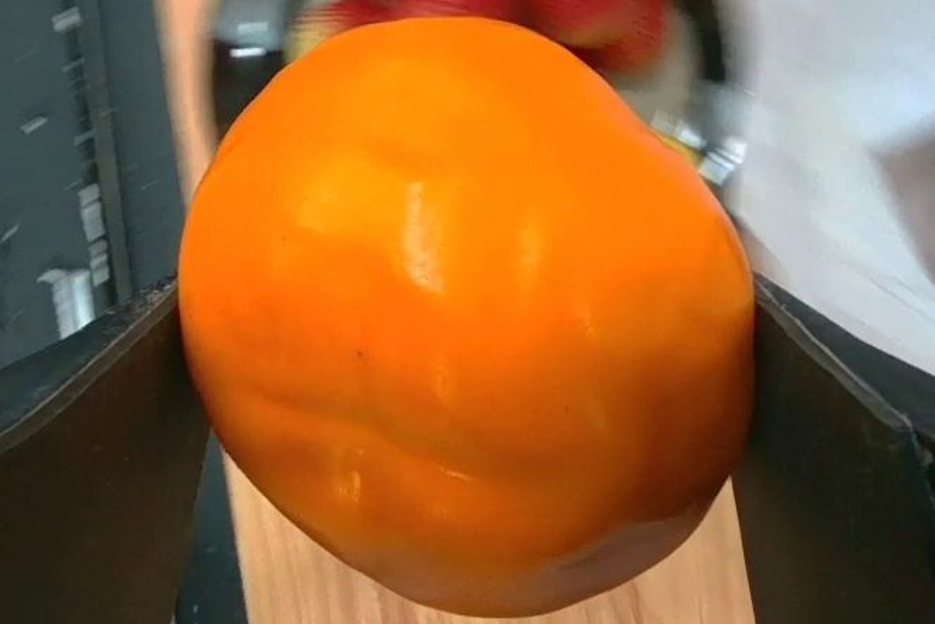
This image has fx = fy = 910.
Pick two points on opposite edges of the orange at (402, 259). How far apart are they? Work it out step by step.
Real size: about 8.2 cm
Endpoints: (245, 110), (690, 531)
Size in the image = sqrt((690 - 245)^2 + (531 - 110)^2) = 613 px
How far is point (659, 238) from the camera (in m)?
0.111
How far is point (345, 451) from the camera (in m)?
0.112
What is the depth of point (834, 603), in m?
0.096
